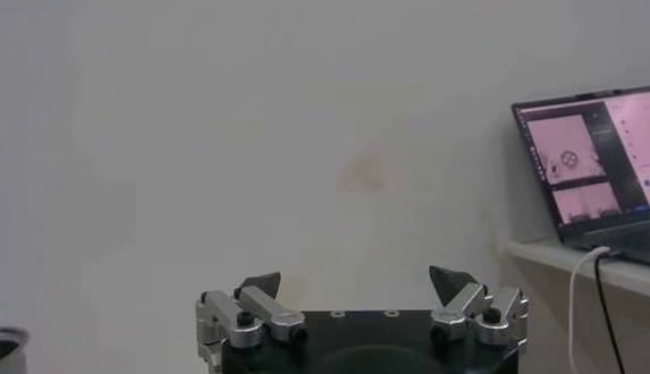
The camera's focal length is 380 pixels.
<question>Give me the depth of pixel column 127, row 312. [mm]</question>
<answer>595 mm</answer>
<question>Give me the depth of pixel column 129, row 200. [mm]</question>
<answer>598 mm</answer>
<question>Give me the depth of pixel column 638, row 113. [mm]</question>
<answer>668 mm</answer>
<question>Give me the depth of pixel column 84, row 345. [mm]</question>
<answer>586 mm</answer>
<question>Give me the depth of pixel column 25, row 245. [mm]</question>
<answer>579 mm</answer>
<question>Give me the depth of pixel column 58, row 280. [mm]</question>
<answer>583 mm</answer>
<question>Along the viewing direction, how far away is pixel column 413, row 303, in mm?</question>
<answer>648 mm</answer>
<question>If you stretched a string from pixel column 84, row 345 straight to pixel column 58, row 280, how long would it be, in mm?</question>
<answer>108 mm</answer>
